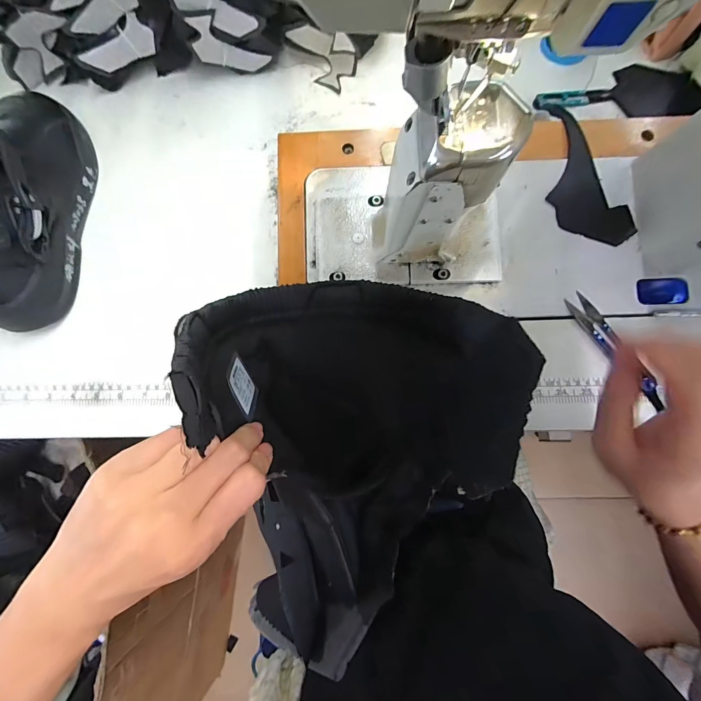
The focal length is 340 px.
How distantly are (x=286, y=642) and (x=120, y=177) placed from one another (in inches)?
21.19

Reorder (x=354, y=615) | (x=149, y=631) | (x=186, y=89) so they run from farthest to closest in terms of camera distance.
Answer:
(x=149, y=631), (x=186, y=89), (x=354, y=615)

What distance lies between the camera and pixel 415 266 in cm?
37.3

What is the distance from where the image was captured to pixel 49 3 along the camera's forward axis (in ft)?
1.21

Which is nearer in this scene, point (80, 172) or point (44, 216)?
point (44, 216)

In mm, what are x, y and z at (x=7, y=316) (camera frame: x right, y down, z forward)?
(-351, -35, 349)

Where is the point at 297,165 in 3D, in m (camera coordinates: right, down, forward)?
(-0.062, -0.215, 0.395)

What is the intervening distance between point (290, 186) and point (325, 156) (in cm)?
5.5

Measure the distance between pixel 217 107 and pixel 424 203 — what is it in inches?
15.32

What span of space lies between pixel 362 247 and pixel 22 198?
33.0 cm

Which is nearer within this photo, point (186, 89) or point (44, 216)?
point (44, 216)

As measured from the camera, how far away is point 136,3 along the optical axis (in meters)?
0.40

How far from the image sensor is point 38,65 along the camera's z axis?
458mm

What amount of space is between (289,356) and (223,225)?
24.1cm

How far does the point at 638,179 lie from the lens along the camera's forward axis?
0.38 m

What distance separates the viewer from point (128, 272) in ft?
1.36

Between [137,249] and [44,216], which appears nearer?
[44,216]

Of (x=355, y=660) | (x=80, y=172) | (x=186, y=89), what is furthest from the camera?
(x=186, y=89)

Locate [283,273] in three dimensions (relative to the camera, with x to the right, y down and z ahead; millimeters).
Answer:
(-77, -88, 392)

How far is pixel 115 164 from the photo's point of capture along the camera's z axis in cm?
44.4

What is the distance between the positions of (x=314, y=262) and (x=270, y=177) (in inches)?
5.54

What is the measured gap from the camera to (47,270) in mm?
362

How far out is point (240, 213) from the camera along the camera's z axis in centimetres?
42.6
